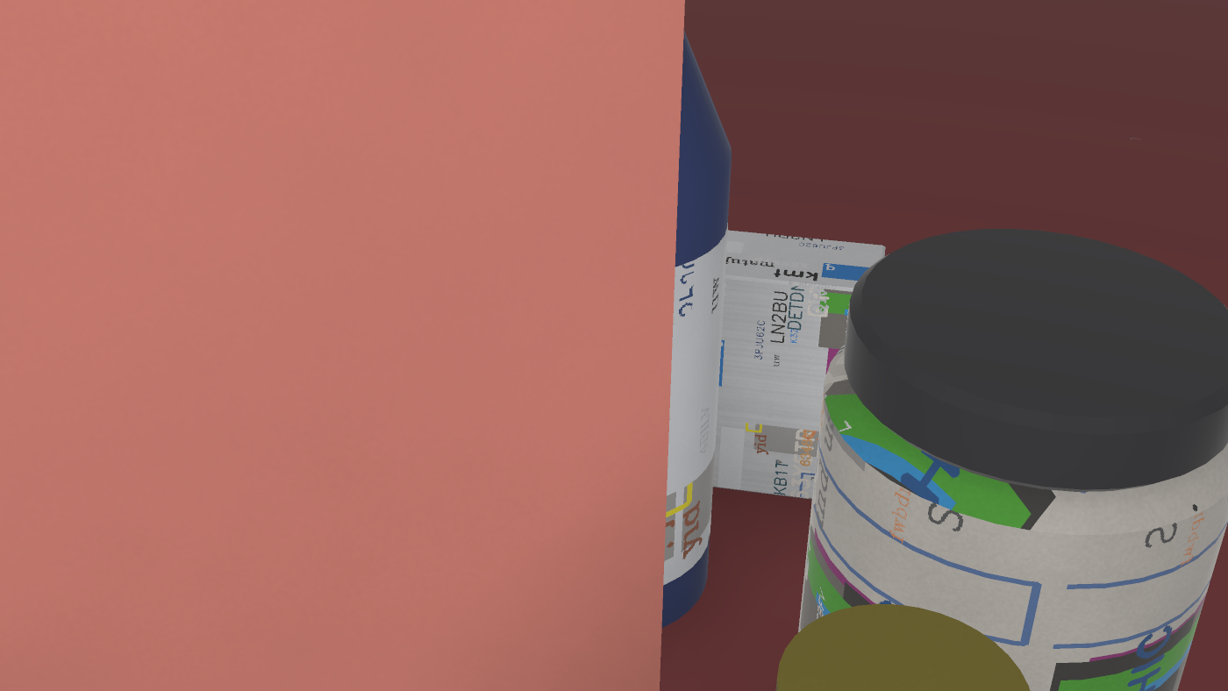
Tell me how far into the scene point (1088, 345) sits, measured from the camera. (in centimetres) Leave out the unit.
24.7
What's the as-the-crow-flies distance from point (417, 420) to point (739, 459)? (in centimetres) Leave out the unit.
24.6
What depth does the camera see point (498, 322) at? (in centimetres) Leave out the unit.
18.2
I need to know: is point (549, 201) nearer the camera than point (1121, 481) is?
yes
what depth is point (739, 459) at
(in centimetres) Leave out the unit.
42.2
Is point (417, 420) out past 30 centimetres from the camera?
no
